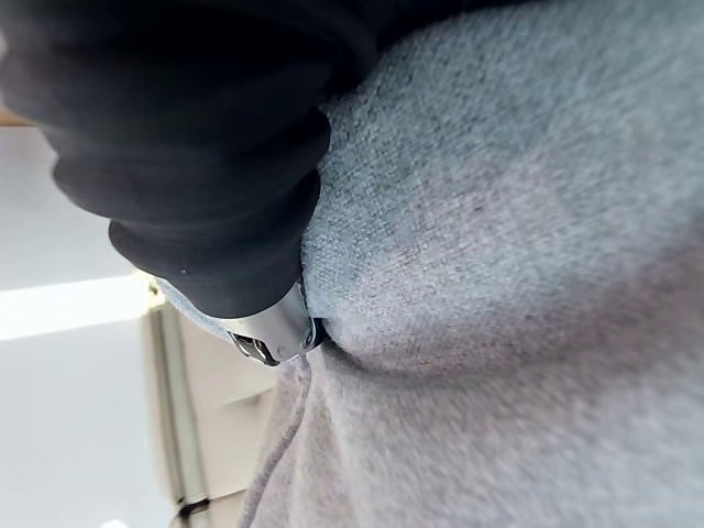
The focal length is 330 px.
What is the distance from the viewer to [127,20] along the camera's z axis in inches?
1.19

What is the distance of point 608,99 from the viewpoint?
4.0 centimetres

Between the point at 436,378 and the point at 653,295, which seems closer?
the point at 653,295

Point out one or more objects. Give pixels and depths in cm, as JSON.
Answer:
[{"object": "cushion", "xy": [495, 274], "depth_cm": 5.3}]

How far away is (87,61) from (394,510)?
0.09 meters

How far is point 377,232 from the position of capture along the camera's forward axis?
0.06m

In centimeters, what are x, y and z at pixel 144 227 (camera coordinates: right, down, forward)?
(-2.9, -0.7, 4.8)

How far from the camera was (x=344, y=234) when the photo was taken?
0.06 meters

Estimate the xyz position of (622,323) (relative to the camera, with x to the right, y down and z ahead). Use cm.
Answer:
(4.0, 0.7, 4.7)

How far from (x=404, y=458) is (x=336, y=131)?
61 mm

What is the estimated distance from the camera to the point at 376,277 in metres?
0.07

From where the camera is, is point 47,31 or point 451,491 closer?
point 47,31

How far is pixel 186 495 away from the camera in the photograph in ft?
2.57

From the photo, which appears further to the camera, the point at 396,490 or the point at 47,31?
the point at 396,490

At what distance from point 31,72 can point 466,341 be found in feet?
0.23

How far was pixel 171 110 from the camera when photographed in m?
0.03

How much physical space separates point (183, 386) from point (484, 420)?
934 millimetres

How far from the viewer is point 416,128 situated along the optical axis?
50 mm
